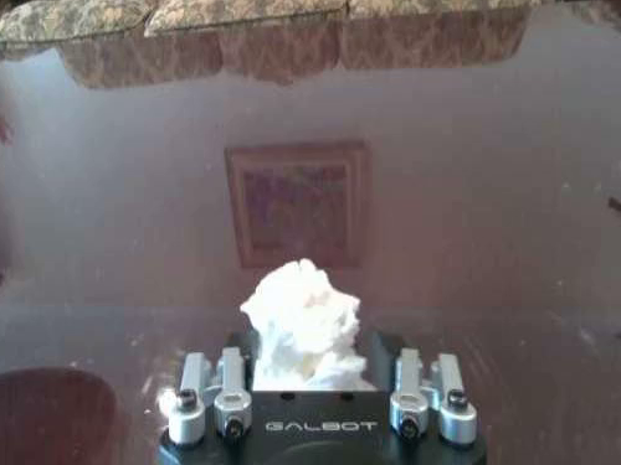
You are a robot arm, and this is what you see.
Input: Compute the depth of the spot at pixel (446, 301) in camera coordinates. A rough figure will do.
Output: I'd estimate 30cm.
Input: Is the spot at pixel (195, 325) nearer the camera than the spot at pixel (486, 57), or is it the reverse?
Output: The spot at pixel (195, 325).
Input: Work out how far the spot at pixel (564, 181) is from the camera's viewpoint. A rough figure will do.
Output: Roughly 38cm from the viewpoint.
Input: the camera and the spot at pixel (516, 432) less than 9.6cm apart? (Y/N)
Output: N
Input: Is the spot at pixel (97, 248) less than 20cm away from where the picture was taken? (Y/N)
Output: N
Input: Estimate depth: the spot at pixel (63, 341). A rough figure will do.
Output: About 29cm from the camera.
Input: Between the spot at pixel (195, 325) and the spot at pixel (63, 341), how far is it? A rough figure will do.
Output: Looks like 10cm.
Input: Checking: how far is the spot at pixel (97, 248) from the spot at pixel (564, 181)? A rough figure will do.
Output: About 43cm, straight-line.
